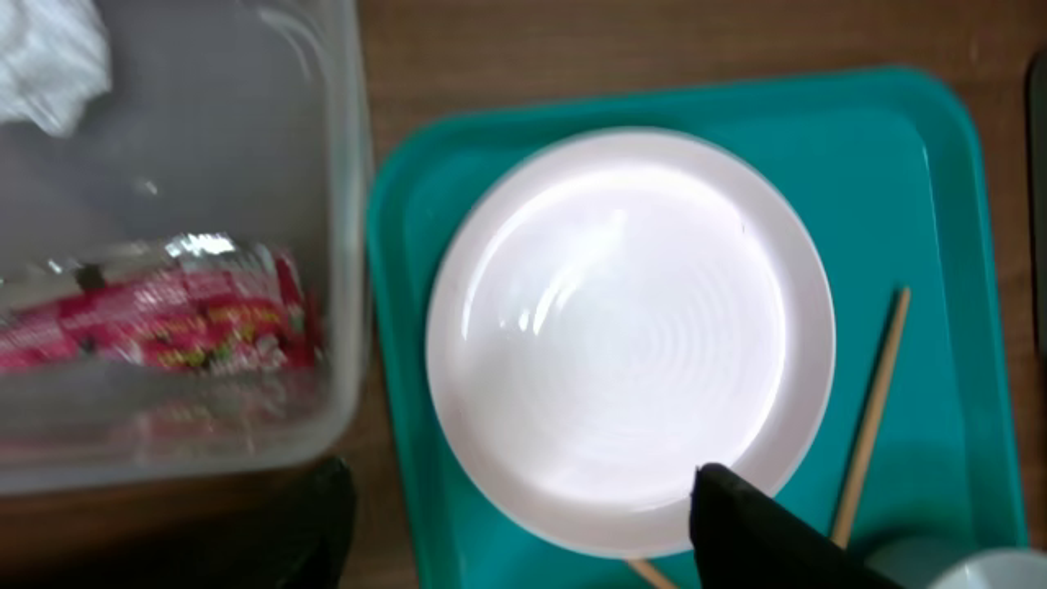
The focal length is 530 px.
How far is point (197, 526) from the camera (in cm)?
22.8
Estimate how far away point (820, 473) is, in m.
0.27
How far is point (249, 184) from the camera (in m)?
0.23
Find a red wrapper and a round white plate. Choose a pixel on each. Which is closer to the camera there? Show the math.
Red wrapper: pixel (156, 311), depth: about 19.3 cm
Round white plate: pixel (630, 334), depth: about 24.9 cm
Depths: 19.3 < 24.9
Answer: red wrapper
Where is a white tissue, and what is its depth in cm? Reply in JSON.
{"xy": [49, 58], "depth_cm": 20.9}
